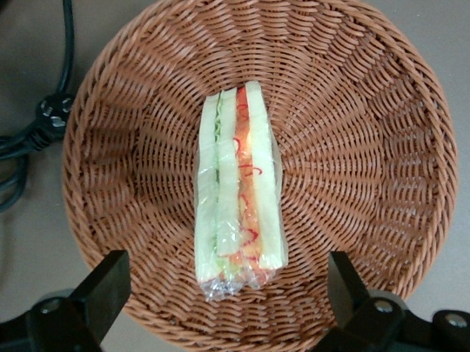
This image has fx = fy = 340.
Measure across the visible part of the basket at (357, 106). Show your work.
Real size ≈ 29.0 cm
Opposite edges: (63, 162), (456, 162)
Apparent size = 456 − 63 = 393 px
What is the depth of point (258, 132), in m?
0.231
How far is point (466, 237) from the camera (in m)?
0.310
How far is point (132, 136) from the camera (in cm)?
28.6
